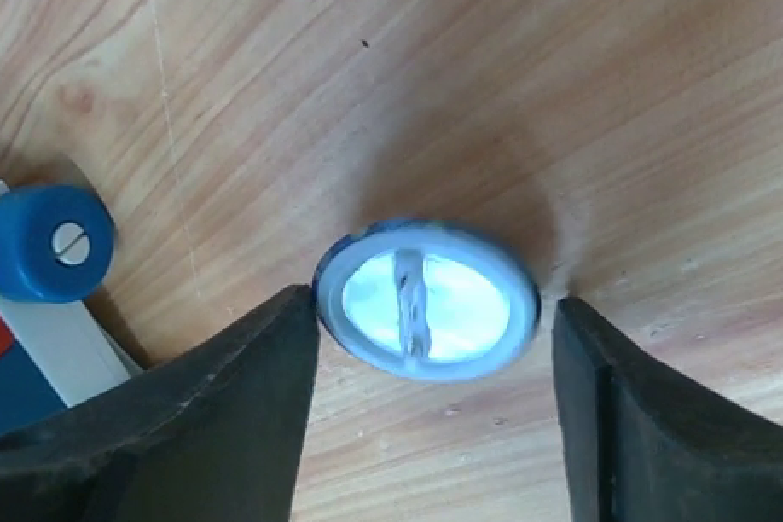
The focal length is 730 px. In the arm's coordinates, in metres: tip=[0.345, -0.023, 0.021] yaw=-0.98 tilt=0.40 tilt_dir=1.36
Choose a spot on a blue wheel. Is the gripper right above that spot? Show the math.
Blue wheel: at (45, 232)
Spot straight below the gripper: (432, 304)
Error right in the picture: about -0.087 m
Error up in the picture: about 0.007 m
Picture right, in the arm's axes = (cos(yaw), sin(yaw)) = (cos(-0.98), sin(-0.98)) = (0.557, -0.830)
Picture up, in the arm's axes = (-sin(yaw), cos(yaw)) = (0.830, 0.557)
Move = error right * picture right + error up * picture up = -0.087 * (0.557, -0.830) + 0.007 * (0.830, 0.557) = (-0.043, 0.076) m
New position = tip + move = (0.345, -0.023) + (-0.043, 0.076) = (0.302, 0.053) m
Length of the move = sqrt((-0.043)^2 + 0.076^2) = 0.087 m
Lined up (within 0.02 m)? 0.087 >= 0.02, so no
